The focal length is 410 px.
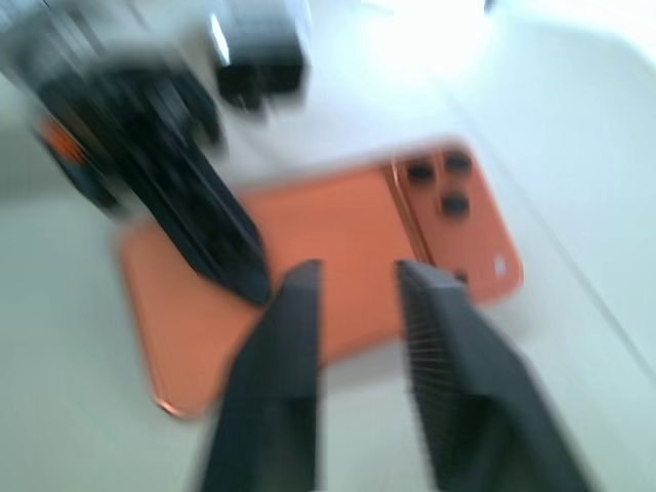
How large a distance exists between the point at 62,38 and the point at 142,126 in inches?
2.05

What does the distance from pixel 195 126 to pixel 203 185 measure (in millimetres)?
25

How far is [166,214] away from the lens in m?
0.175

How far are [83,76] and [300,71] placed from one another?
8.8cm

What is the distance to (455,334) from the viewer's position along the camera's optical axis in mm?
65

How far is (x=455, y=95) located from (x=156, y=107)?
0.294 meters

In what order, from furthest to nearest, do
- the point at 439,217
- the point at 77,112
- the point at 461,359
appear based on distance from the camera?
the point at 439,217
the point at 77,112
the point at 461,359

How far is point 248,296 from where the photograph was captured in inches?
6.81

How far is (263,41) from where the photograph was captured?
16.9 cm

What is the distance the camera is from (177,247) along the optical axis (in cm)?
17.9

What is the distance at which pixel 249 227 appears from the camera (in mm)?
181

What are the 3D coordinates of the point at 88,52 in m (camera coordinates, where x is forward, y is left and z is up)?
(0.163, 0.095, 0.079)

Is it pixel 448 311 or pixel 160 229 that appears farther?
pixel 160 229

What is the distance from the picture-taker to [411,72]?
38.5 cm

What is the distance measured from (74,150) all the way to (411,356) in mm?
155

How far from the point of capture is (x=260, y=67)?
17.5 centimetres

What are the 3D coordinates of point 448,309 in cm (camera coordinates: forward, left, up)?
(7.1, -2.2, -1.1)

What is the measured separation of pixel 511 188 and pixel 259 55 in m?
0.211

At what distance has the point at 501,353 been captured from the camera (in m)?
0.065

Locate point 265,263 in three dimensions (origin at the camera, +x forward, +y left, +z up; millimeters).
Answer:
(181, 25, -8)

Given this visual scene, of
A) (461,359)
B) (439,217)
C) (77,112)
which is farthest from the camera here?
(439,217)

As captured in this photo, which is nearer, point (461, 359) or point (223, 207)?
point (461, 359)

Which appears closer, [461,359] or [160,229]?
[461,359]
